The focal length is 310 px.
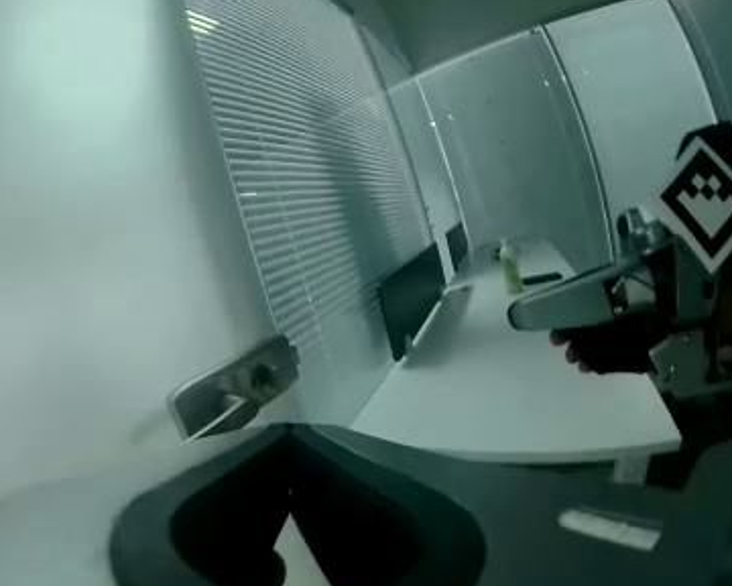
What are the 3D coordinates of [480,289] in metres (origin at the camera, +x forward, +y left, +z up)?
(1.380, -0.512, 0.011)

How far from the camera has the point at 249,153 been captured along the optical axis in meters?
0.52

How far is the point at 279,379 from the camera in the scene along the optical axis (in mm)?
384

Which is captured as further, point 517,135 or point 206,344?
point 517,135

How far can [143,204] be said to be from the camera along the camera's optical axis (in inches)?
12.86

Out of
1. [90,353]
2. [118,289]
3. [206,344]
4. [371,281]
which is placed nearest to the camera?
[90,353]

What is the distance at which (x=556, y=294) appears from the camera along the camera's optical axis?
222 mm

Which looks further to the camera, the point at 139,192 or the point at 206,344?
the point at 206,344

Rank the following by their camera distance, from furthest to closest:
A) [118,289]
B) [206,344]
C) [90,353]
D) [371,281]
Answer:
[371,281] → [206,344] → [118,289] → [90,353]

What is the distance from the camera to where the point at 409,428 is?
0.61 metres

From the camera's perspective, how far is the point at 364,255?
882 mm

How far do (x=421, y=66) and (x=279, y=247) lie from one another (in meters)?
2.50

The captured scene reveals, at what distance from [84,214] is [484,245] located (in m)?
2.53

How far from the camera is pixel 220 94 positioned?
1.550 feet

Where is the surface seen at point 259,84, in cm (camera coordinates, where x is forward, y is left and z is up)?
(57.8, 22.2, 47.8)

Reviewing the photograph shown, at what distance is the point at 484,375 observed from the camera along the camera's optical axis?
28.56 inches

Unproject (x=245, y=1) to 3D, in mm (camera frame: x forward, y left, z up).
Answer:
(575, 277, 788)

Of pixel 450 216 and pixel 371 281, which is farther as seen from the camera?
pixel 450 216

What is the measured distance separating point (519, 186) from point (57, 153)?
270.4 centimetres

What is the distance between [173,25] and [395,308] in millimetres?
851

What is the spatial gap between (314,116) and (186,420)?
80.3 cm

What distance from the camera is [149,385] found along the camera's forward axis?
0.31 meters

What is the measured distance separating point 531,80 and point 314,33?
1.99 meters
